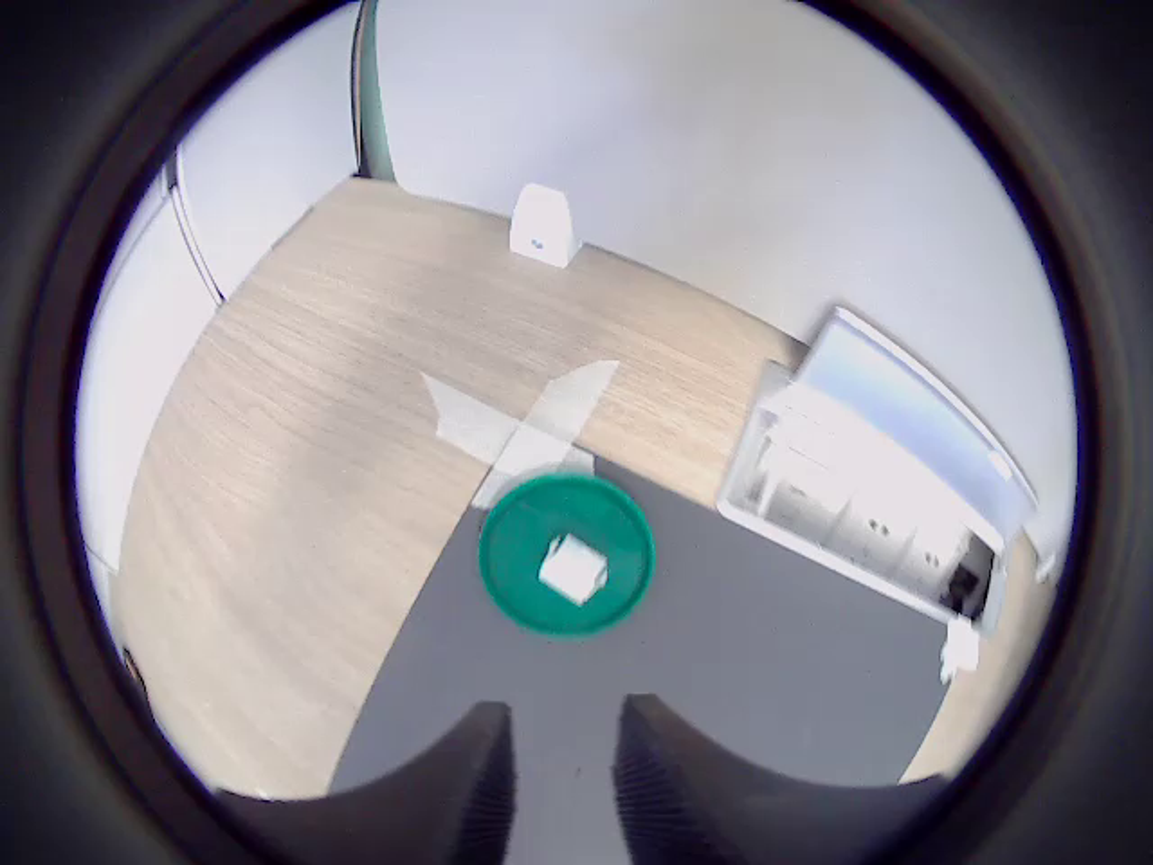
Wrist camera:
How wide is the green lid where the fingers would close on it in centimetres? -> Probably around 8.7 cm.
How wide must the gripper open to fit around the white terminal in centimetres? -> I'd estimate 2.9 cm.
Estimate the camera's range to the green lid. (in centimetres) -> 24.3 cm, roughly.
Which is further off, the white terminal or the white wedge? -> I'd go with the white wedge.
